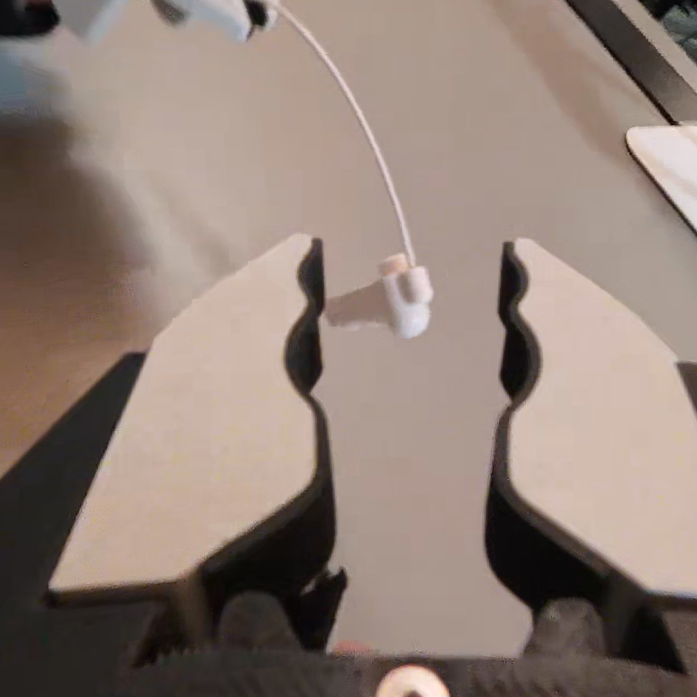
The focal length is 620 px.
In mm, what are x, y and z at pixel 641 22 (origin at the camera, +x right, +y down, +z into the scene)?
(336, -372, 629)

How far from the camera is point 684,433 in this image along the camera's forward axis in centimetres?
7.9

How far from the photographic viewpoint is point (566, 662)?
2.18 inches

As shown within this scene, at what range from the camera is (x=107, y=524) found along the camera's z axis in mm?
75

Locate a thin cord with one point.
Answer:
[377, 150]

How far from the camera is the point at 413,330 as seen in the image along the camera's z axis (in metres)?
0.177

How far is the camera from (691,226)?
428 millimetres

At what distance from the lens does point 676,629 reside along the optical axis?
0.061 metres

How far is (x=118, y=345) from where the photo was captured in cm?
22.1

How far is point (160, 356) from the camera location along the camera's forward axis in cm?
9.7

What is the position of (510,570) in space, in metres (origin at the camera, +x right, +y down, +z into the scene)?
(0.021, 0.026, 0.079)
